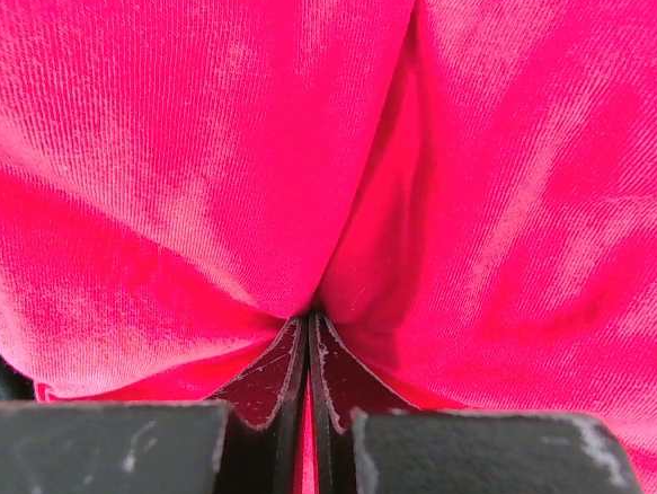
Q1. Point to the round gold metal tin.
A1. not in frame

Q2. How far would I have to move to get from the crimson t-shirt near column 185, row 155 to pixel column 37, row 126 in a straight line?
A2. about 2.9 centimeters

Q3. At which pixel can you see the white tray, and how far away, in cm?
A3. not in this picture

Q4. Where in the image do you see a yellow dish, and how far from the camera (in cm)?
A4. not in this picture

Q5. Determine the distance from pixel column 24, row 201 to pixel column 471, row 404.
A5. about 13.2 centimeters

